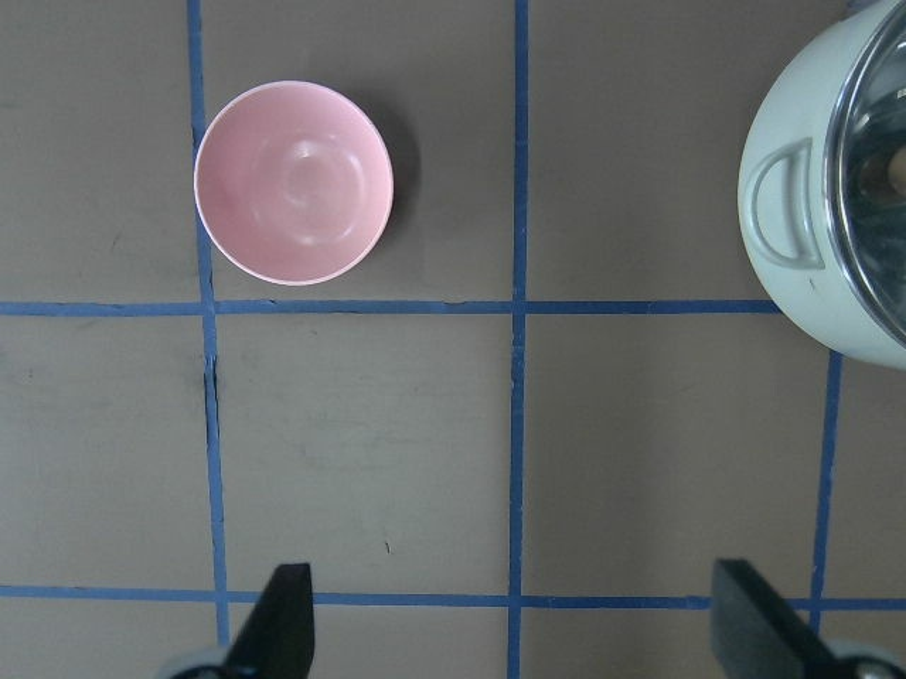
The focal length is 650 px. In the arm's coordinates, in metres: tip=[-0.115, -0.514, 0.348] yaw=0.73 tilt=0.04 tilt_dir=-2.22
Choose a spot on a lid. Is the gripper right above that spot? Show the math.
Lid: at (854, 128)
Going straight down, the gripper lands at: (491, 365)
Gap right in the image ≈ 0.195 m
Gap up in the image ≈ 0.149 m
Image right, in the arm's axes = (cos(yaw), sin(yaw)) = (cos(0.73), sin(0.73)) = (0.745, 0.667)
Image up, in the arm's axes = (-sin(yaw), cos(yaw)) = (-0.667, 0.745)
Move = gap right × image right + gap up × image up = 0.195 × (0.745, 0.667) + 0.149 × (-0.667, 0.745) = (0.046, 0.241) m
New position = tip + move = (-0.115, -0.514) + (0.046, 0.241) = (-0.069, -0.273) m
Distance to move = √(0.046² + 0.241²) = 0.245 m
Lined up (within 0.02 m)? 0.245 ≥ 0.02, so no
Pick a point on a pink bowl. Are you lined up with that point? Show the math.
Pink bowl: at (293, 173)
Going straight down, the gripper lands at: (491, 365)
Gap right in the image ≈ -0.145 m
Gap up in the image ≈ 0.145 m
Image right, in the arm's axes = (cos(yaw), sin(yaw)) = (cos(0.73), sin(0.73)) = (0.745, 0.667)
Image up, in the arm's axes = (-sin(yaw), cos(yaw)) = (-0.667, 0.745)
Move = gap right × image right + gap up × image up = -0.145 × (0.745, 0.667) + 0.145 × (-0.667, 0.745) = (-0.205, 0.011) m
New position = tip + move = (-0.115, -0.514) + (-0.205, 0.011) = (-0.320, -0.503) m
Distance to move = √((-0.205)² + 0.011²) = 0.205 m
Lined up (within 0.02 m)? 0.205 ≥ 0.02, so no
